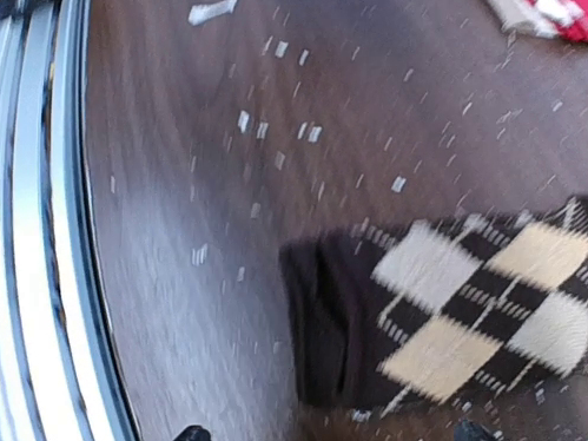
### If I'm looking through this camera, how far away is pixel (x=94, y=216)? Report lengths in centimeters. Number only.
19.3

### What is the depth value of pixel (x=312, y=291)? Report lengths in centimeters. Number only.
16.8

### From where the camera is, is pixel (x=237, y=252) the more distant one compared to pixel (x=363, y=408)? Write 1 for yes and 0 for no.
1

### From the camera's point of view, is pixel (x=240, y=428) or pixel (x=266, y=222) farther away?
pixel (x=266, y=222)

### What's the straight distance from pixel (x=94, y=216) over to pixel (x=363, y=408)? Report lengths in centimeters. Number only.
16.1

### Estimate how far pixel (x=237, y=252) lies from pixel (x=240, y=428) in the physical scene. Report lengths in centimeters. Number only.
7.9

